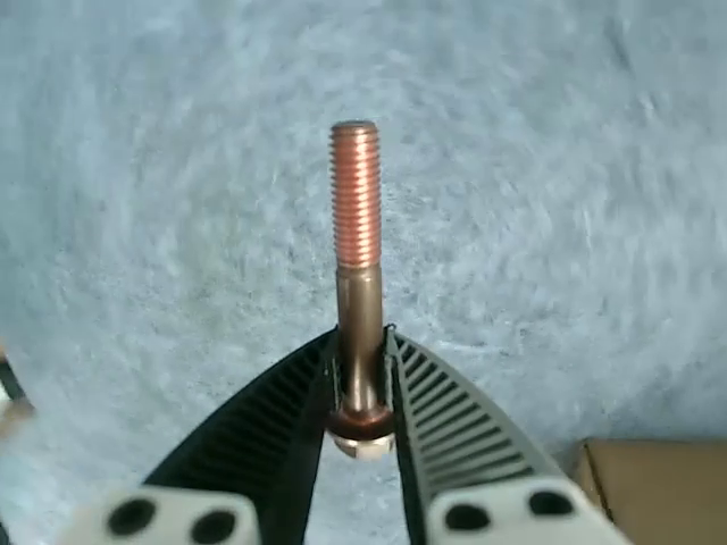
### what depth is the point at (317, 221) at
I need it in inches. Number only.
6.2

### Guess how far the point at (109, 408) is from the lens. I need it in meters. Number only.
0.200

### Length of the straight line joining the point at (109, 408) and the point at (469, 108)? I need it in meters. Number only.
0.171

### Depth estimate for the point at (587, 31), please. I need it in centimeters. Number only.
12.9

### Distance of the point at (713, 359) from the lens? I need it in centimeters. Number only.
16.9

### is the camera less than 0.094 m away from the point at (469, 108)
No

